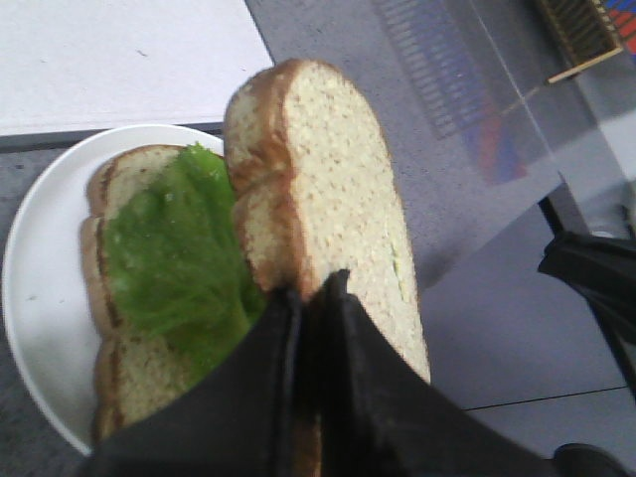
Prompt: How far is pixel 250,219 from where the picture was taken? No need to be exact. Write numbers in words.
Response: Twelve centimetres

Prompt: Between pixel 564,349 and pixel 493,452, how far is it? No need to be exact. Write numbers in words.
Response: One hundred ten centimetres

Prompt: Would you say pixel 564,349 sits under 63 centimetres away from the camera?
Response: No

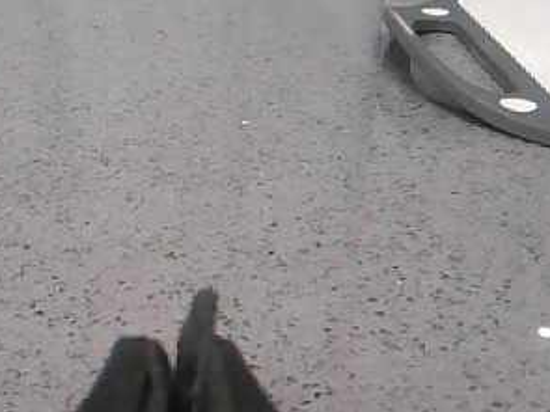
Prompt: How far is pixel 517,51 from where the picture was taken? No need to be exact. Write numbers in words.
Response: Forty-eight centimetres

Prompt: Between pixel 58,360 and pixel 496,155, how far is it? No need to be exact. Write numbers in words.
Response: Twenty centimetres

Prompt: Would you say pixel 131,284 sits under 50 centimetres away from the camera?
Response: Yes

